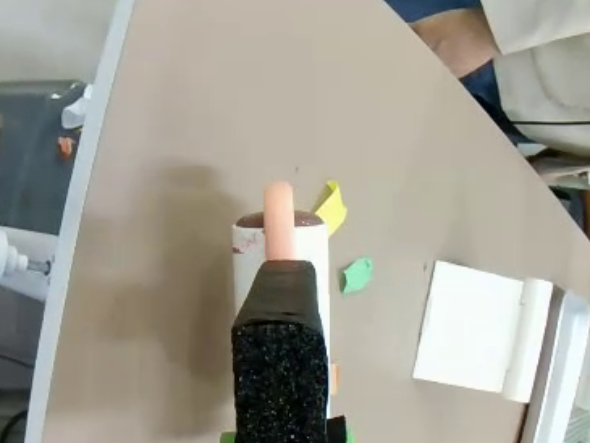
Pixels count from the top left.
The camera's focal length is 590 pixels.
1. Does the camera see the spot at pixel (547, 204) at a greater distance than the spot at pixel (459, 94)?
yes
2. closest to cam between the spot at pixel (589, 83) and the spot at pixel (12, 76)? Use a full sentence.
For the spot at pixel (589, 83) versus the spot at pixel (12, 76), closer to the camera is the spot at pixel (589, 83).
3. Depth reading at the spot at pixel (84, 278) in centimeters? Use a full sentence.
Along the camera's viewing axis, the spot at pixel (84, 278) is 23.6 centimetres out.
